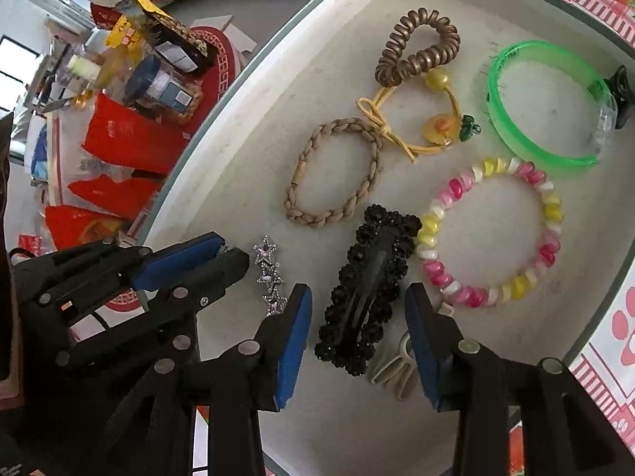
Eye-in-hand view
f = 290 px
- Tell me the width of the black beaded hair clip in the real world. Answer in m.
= 0.027
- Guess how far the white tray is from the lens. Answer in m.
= 0.123
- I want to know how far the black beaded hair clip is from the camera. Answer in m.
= 0.126
